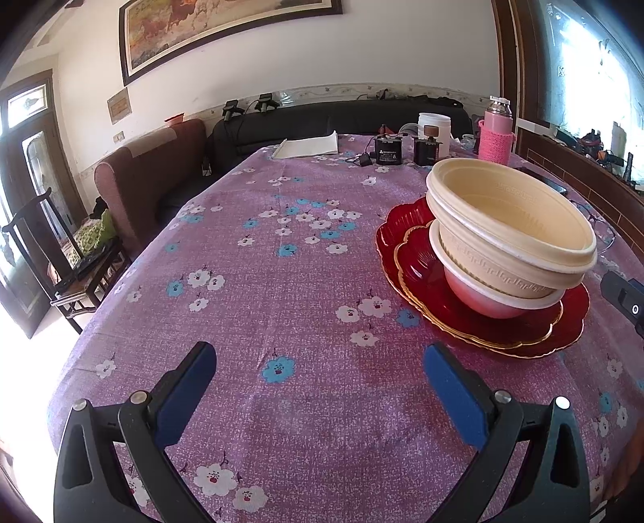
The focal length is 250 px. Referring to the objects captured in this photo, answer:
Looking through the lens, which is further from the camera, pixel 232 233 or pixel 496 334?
pixel 232 233

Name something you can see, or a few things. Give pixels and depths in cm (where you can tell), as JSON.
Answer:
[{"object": "pink bowl", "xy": [478, 297]}, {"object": "notebook", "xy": [305, 146], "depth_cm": 63.9}]

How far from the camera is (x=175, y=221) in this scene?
0.352 meters

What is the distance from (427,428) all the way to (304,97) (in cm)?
187.6

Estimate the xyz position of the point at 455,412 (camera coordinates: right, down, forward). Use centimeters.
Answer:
(5.1, 5.4, 7.2)

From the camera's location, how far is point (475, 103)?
1280mm

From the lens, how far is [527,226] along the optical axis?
0.166m

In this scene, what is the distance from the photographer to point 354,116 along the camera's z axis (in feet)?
4.338

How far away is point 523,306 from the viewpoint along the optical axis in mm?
116

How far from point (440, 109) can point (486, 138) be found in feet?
3.976

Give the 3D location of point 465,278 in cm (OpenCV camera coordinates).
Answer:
(9.1, 0.5, 13.6)

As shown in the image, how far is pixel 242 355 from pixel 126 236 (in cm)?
137.0

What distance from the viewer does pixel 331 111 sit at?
4.374 feet

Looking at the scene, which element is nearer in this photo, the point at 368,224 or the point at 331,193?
the point at 368,224

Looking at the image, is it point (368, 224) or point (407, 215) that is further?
point (368, 224)

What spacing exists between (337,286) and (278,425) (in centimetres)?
12.8

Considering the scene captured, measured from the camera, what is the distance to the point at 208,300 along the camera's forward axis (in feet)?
0.717

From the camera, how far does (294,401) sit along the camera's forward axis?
0.140 meters
